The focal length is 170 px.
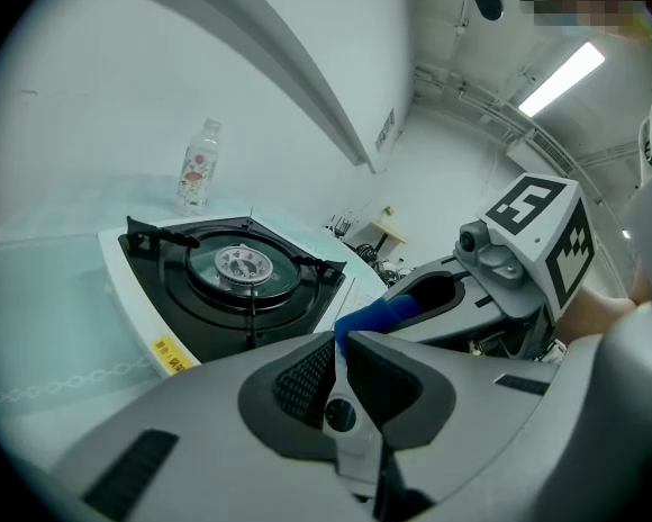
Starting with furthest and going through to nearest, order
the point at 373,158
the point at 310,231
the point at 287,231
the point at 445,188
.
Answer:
the point at 445,188 → the point at 373,158 → the point at 310,231 → the point at 287,231

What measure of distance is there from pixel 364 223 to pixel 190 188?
2.740 m

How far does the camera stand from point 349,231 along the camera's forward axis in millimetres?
2921

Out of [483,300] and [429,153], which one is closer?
[483,300]

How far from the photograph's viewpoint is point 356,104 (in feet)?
3.233

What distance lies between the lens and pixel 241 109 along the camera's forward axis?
1.856 ft

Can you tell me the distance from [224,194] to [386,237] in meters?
2.442

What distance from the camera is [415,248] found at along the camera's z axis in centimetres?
261.3

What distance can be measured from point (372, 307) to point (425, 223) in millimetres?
2899

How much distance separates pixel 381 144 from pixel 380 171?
56.7 centimetres

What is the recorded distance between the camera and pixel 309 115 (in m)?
0.910

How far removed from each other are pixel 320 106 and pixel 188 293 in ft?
4.457

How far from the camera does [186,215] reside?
34.5cm

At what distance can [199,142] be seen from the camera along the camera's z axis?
274 millimetres

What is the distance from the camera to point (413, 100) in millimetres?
1951

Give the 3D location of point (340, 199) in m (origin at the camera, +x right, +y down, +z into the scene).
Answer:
(0.187, -0.835, 2.216)

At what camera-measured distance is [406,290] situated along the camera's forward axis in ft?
0.480

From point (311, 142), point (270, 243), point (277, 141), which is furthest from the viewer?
point (311, 142)

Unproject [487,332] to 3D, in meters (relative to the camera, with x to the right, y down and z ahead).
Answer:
(0.111, 0.052, 0.086)

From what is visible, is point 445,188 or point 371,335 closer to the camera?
point 371,335

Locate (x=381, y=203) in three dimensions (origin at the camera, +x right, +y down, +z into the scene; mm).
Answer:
(928, -969, 2656)

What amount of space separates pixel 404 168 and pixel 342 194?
4.096 ft

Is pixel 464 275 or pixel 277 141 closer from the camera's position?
pixel 464 275
